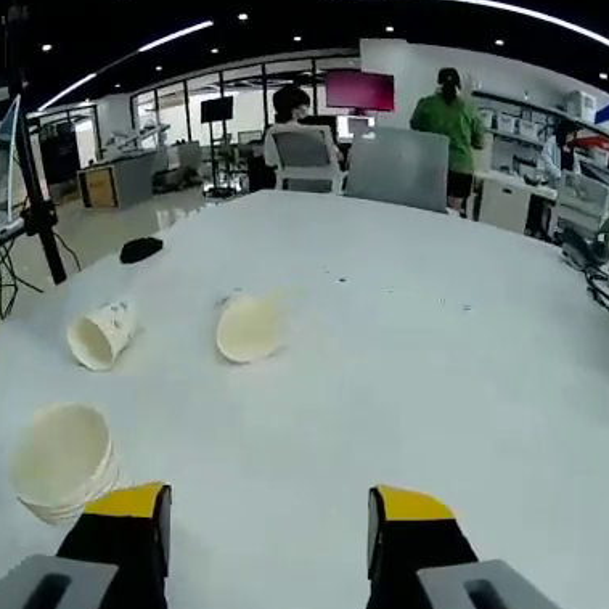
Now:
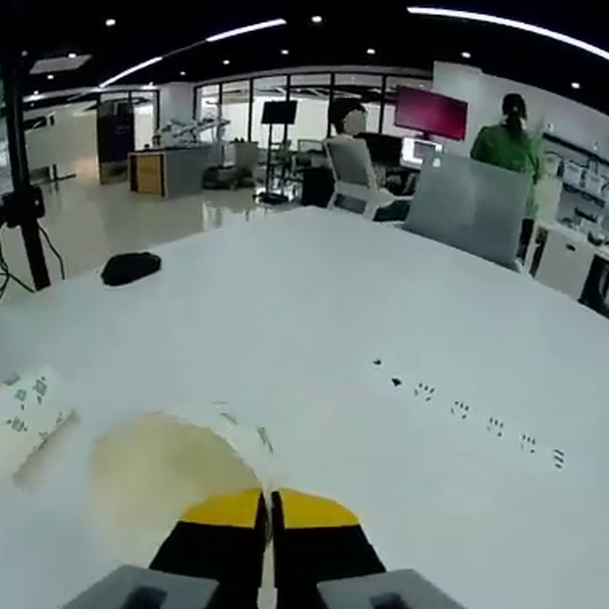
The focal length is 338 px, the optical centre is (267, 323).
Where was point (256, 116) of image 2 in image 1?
[194, 116]
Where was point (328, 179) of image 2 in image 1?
[267, 166]
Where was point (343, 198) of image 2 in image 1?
[289, 181]
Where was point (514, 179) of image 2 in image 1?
[441, 138]
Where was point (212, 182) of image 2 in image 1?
[162, 186]
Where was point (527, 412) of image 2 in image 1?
[441, 289]
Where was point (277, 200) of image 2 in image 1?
[225, 193]
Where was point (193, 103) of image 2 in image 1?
[131, 113]
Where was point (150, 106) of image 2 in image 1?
[89, 122]
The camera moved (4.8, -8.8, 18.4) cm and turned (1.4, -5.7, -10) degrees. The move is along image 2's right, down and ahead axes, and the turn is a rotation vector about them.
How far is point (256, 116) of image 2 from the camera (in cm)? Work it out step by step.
Match in image 1: (194, 116)
Lens distortion: too large to triangulate
Estimated depth ≈ 517.7 cm
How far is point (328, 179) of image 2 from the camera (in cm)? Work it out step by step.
Match in image 1: (267, 166)
Lens distortion: too large to triangulate
Estimated depth ≈ 386.6 cm
